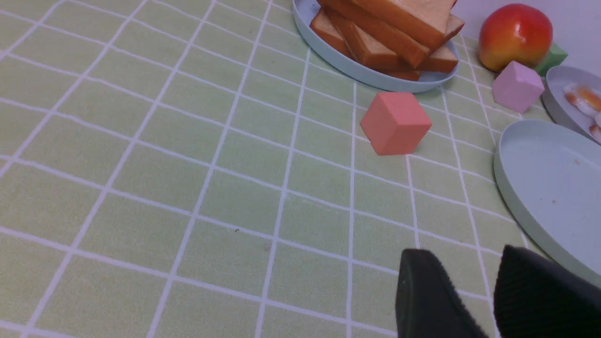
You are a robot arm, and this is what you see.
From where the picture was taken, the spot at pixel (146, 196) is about 23.6 cm away.
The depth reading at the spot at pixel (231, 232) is 23.9 cm.
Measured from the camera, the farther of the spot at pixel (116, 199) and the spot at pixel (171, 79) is the spot at pixel (171, 79).
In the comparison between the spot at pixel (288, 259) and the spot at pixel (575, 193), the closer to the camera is the spot at pixel (288, 259).
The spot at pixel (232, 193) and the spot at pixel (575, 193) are 31.7 cm apart.
